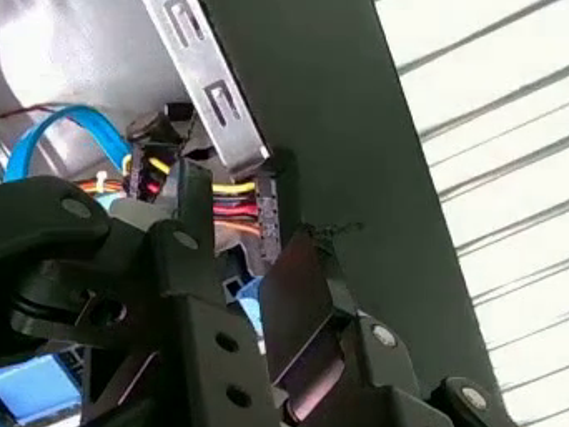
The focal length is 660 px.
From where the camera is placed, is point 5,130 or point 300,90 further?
point 5,130

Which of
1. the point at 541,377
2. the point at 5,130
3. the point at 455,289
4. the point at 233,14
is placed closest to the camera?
the point at 233,14

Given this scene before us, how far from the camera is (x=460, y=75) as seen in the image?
357 mm

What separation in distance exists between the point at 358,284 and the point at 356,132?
0.153ft

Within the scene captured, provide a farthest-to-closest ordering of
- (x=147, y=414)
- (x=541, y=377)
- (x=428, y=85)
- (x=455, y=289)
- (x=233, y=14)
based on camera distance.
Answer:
(x=541, y=377)
(x=428, y=85)
(x=455, y=289)
(x=233, y=14)
(x=147, y=414)

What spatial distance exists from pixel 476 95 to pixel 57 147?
220 mm

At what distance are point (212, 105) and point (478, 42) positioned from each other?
0.221 m

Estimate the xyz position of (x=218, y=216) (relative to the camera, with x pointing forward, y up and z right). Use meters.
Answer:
(0.175, -0.001, -0.018)

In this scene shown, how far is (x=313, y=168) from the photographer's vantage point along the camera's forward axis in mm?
176

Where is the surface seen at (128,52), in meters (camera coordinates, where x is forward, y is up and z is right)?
(0.321, 0.079, -0.076)

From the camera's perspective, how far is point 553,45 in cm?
35.6

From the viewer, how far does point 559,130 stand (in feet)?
1.243

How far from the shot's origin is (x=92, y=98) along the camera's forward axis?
328 millimetres

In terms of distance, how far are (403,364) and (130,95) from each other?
250 millimetres

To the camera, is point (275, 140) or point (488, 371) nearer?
point (275, 140)

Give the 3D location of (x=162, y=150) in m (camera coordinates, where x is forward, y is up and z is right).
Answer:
(0.189, 0.018, -0.035)

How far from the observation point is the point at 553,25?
35.1 cm

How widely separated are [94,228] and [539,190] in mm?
339

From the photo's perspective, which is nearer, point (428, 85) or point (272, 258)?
point (272, 258)

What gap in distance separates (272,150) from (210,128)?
0.017 m

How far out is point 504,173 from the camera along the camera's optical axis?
38.8 centimetres

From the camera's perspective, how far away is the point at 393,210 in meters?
0.184

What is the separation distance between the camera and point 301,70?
6.46 inches
